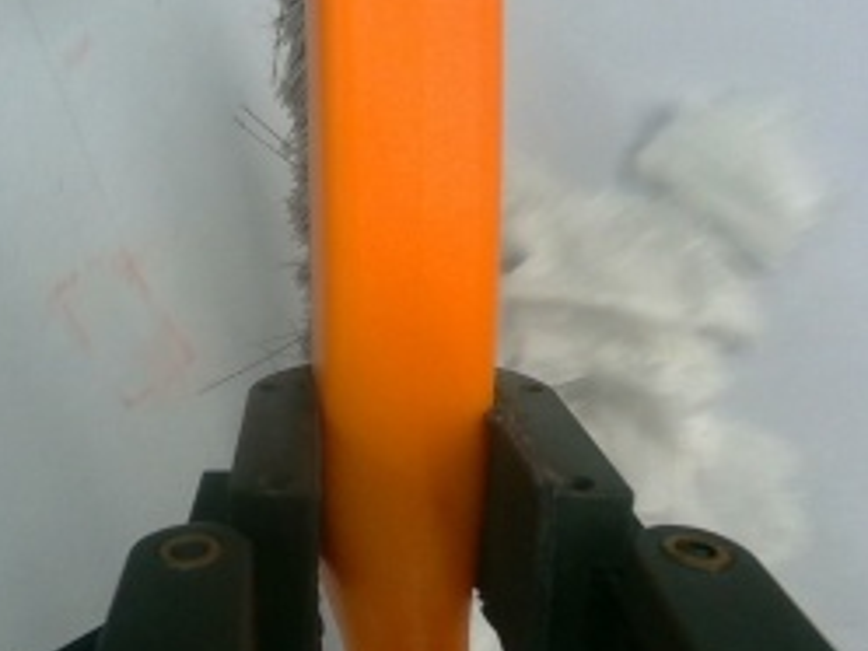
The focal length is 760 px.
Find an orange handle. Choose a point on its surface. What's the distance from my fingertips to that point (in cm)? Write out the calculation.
Where the fingertips would meet: at (387, 432), depth ≈ 11.2 cm
Orange handle: at (404, 22), depth ≈ 8.3 cm
Forward = object depth − fingertip depth = 8.3 − 11.2 = -2.9 cm
Right of the fingertips ≈ 0.0 cm
Down from the fingertips ≈ -4.7 cm
Straight-line distance = √(forward² + right² + down²) = √((-2.9)² + 0.0² + (-4.7)²) = 5.5 cm
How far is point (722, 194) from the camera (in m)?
0.219
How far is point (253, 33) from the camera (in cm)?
24.8
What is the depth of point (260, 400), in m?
0.100
